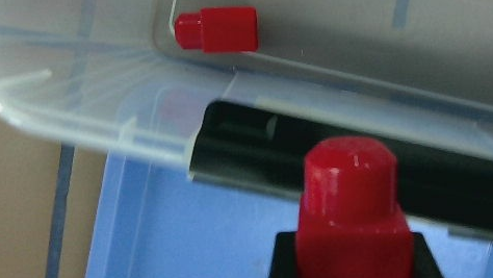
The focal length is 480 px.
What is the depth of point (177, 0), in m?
0.358
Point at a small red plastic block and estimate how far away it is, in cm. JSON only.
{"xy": [225, 29], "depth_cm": 33.0}
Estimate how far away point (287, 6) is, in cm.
36.3
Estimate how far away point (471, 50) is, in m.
0.374
